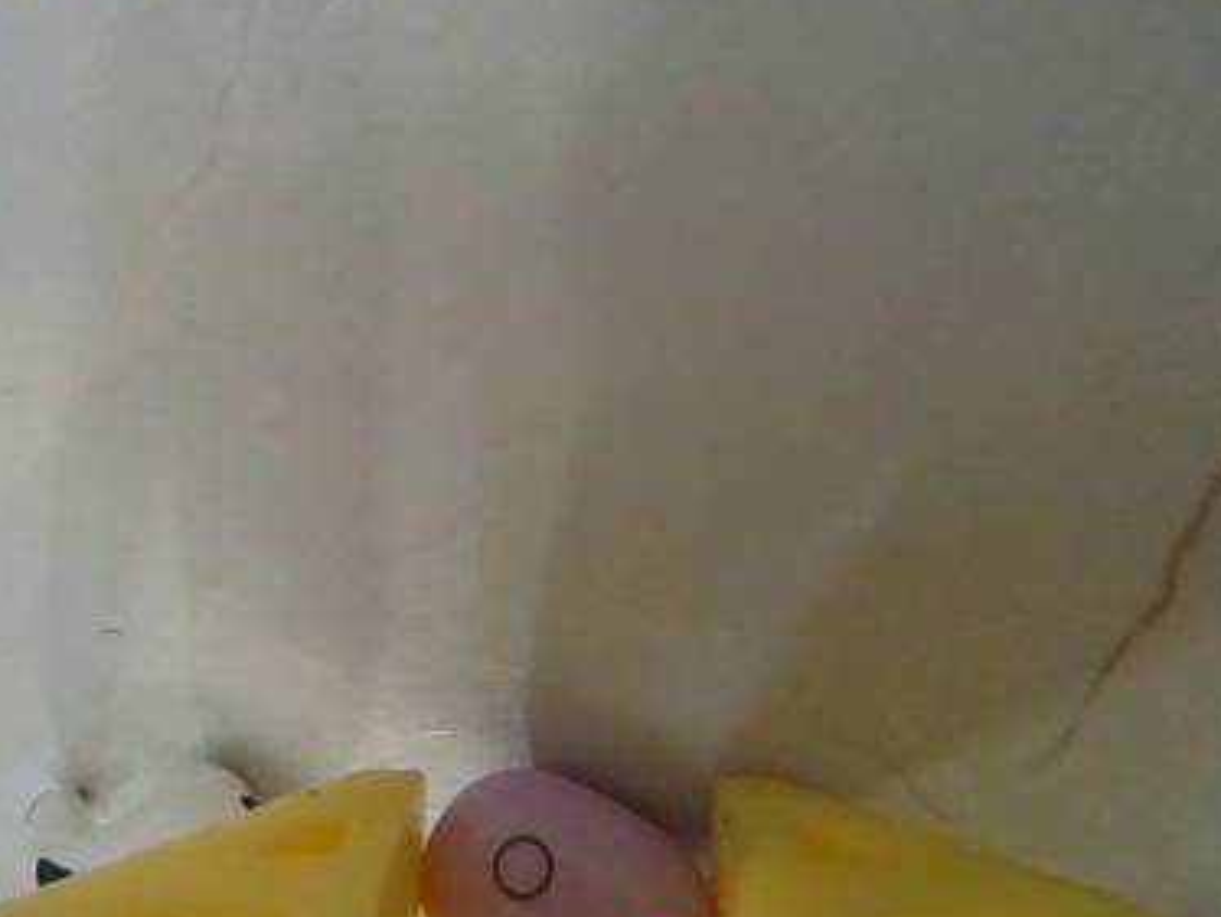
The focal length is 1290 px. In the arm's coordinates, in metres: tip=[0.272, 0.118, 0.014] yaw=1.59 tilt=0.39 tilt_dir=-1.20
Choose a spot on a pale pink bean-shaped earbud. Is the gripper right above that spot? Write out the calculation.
Pale pink bean-shaped earbud: at (563, 892)
Spot straight below the gripper: (573, 834)
Error right in the picture ≈ 0.002 m
Error up in the picture ≈ 0.001 m
Picture right, in the arm's axes = (cos(yaw), sin(yaw)) = (cos(1.59), sin(1.59)) = (-0.019, 1.000)
Picture up, in the arm's axes = (-sin(yaw), cos(yaw)) = (-1.000, -0.019)
Move = error right × picture right + error up × picture up = 0.002 × (-0.019, 1.000) + 0.001 × (-1.000, -0.019) = (-0.001, 0.002) m
Goal = tip + move = (0.272, 0.118) + (-0.001, 0.002) = (0.271, 0.120) m
Length of the move = √((-0.001)² + 0.002²) = 0.002 m
Lined up (within 0.02 m)? 0.002 < 0.02, so yes
